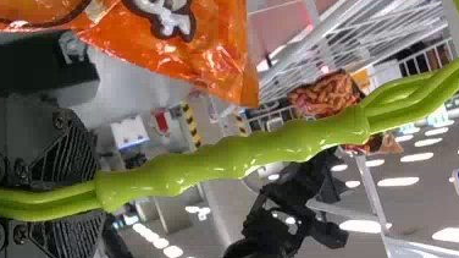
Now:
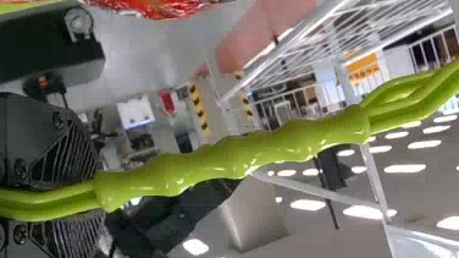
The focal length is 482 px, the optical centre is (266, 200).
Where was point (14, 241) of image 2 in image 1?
on the gripper
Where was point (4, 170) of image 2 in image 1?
on the gripper
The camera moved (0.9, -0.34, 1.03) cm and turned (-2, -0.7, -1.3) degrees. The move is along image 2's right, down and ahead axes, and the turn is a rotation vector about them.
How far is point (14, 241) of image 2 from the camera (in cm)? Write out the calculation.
Same point in image 1: it moves with the camera, so can't triangulate
Depth: about 14.8 cm
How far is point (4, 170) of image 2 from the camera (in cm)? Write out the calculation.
Same point in image 1: it moves with the camera, so can't triangulate
Depth: about 14.5 cm
